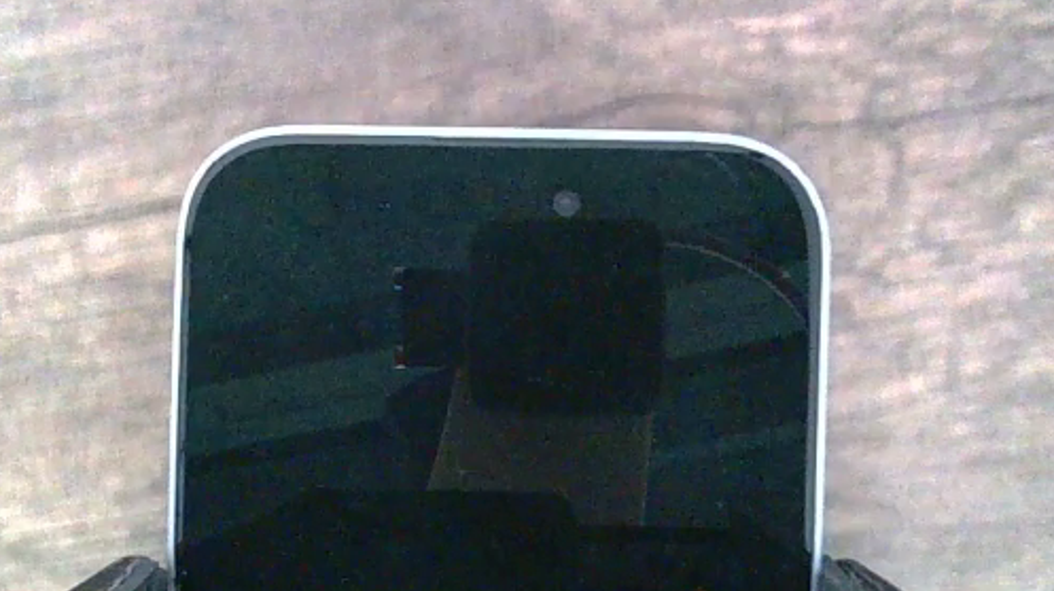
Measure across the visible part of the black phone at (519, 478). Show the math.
True span ≈ 7.3 cm
Opposite edges: (172, 470), (818, 485)
Span in pixels = √((818 - 172)² + (485 - 470)²) = 646 px
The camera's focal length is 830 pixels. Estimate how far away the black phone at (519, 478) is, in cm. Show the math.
Distance from the camera = focal length · true span / span in pixels = 830 · 7.3 / 646 = 9.4 cm
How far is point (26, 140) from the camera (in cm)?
10.3
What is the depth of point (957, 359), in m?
0.098
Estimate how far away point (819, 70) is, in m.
0.099
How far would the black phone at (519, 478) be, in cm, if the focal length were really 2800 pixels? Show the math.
Distance from the camera = focal length · true span / span in pixels = 2800 · 7.3 / 646 = 31.6 cm
